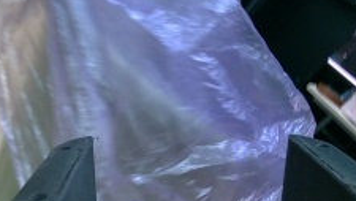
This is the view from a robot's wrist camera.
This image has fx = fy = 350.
front-most of the spot at (337,54), the spot at (348,117) = spot at (348,117)
distance camera to the spot at (279,27) (feet) = 6
the spot at (350,177)-the spot at (352,80) closer to camera = spot at (350,177)
nearer to lens (the spot at (320,135) / the spot at (43,171)) = spot at (43,171)
